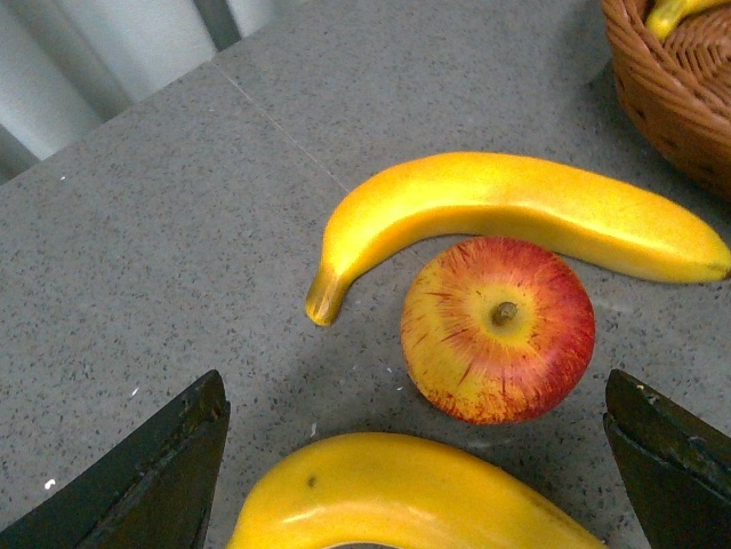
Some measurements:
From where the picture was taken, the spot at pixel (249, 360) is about 22.7 centimetres away.
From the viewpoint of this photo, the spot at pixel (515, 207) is 20.9 centimetres away.
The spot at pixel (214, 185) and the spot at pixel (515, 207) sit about 18.3 centimetres from each other.
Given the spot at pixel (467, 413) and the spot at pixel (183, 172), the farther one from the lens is the spot at pixel (183, 172).
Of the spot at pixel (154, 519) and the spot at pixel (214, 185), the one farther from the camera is the spot at pixel (214, 185).
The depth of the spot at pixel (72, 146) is 32.3 centimetres.
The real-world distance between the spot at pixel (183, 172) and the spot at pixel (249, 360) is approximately 14.3 centimetres.
